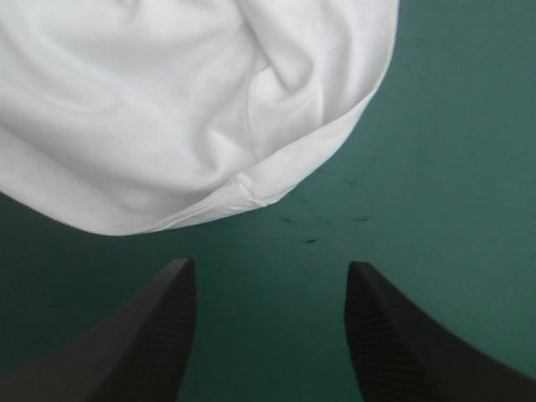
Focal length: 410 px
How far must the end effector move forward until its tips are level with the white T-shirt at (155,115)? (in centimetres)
10.5 centimetres in the pointing direction.
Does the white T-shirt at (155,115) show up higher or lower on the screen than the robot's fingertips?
The white T-shirt at (155,115) is higher in the image.
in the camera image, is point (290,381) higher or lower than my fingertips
In the camera image, point (290,381) appears lower than the fingertips.
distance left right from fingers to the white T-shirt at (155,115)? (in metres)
0.058 metres left to line up with the white T-shirt at (155,115).
